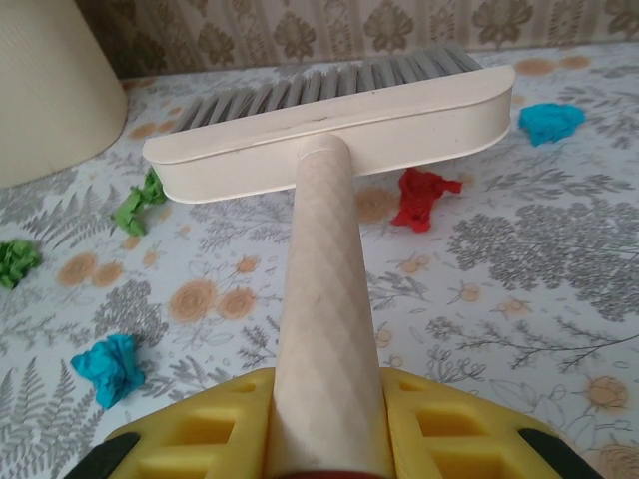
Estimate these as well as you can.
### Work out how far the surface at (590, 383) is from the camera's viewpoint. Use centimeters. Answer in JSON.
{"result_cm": 22.0}

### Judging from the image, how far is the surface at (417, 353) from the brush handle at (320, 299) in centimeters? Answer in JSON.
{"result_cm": 18.7}

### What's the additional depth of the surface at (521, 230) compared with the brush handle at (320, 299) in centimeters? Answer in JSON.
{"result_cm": 20.9}

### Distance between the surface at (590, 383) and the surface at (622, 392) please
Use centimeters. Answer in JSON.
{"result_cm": 1.5}

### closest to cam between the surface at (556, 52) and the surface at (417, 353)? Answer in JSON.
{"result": "surface at (417, 353)"}

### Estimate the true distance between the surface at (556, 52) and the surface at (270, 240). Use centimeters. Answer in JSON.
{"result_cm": 39.3}

